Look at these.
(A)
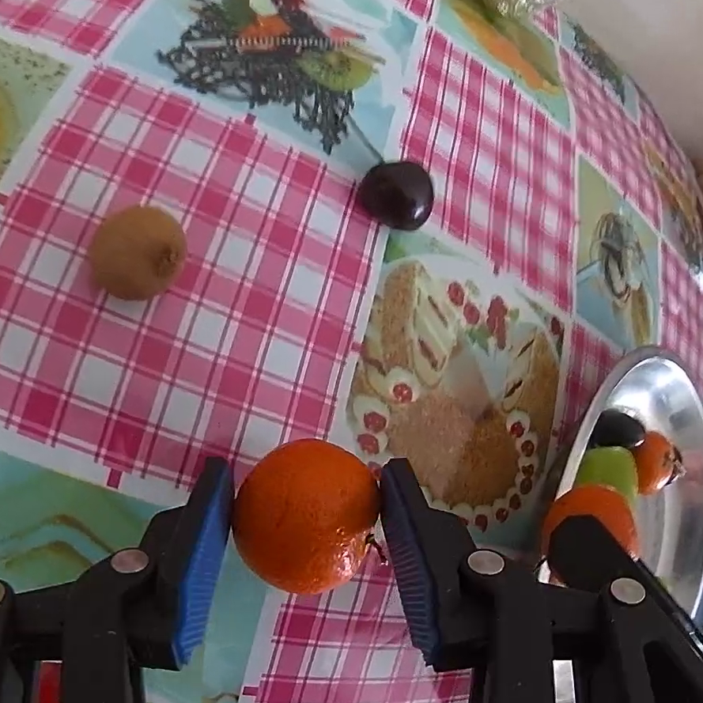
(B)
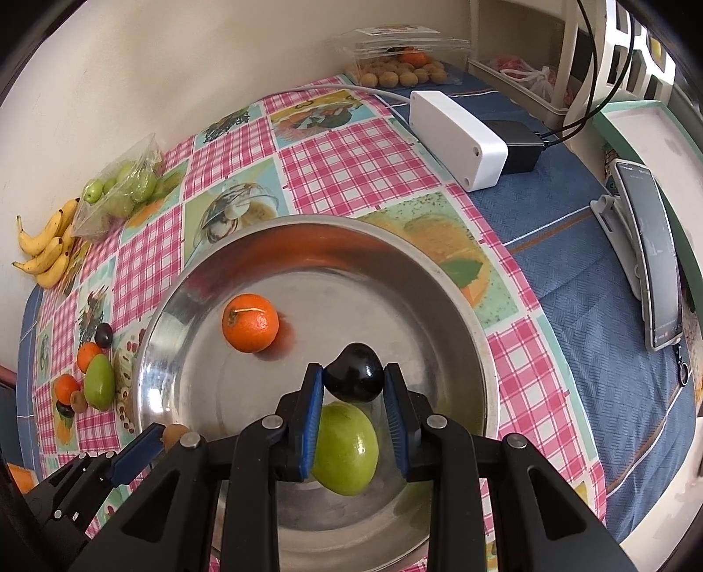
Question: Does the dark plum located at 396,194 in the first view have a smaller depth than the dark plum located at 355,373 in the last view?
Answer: No

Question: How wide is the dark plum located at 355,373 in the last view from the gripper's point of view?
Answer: 0.025 m

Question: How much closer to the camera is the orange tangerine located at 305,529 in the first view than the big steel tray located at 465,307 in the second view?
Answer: 0.025 m

